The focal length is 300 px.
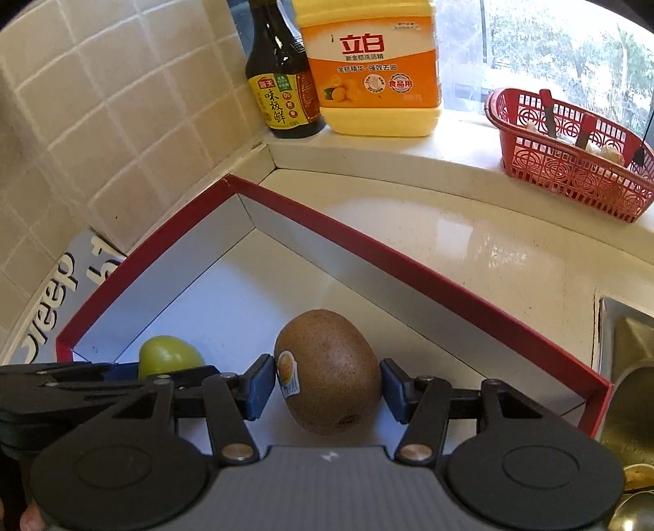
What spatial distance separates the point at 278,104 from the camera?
32.3cm

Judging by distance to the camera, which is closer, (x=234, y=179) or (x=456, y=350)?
(x=456, y=350)

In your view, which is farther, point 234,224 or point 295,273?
point 234,224

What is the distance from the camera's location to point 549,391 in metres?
0.115

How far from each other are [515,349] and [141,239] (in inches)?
13.62

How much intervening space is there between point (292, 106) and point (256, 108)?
6.7cm

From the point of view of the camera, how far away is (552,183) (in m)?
0.215

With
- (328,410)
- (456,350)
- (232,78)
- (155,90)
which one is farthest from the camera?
(232,78)

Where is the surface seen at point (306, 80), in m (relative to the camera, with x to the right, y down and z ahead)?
(-0.024, -0.243, 0.299)

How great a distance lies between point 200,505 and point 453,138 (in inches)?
14.71

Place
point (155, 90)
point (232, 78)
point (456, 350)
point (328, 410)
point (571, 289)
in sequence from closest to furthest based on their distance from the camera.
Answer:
point (328, 410) → point (456, 350) → point (571, 289) → point (155, 90) → point (232, 78)

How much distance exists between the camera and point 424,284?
149mm

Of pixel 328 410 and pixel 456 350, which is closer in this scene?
pixel 328 410

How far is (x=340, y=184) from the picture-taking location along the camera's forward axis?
0.357 metres

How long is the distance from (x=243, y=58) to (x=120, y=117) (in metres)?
0.181

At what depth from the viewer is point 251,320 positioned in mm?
230

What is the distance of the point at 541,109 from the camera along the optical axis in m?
0.242

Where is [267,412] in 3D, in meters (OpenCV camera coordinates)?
(-0.038, 0.080, 0.183)

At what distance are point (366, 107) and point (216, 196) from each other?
7.37 inches

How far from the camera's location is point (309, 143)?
1.164 feet

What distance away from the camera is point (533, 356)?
4.49 inches

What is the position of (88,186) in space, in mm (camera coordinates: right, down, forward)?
(-230, -97, 217)

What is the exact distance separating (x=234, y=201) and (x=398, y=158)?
0.588ft
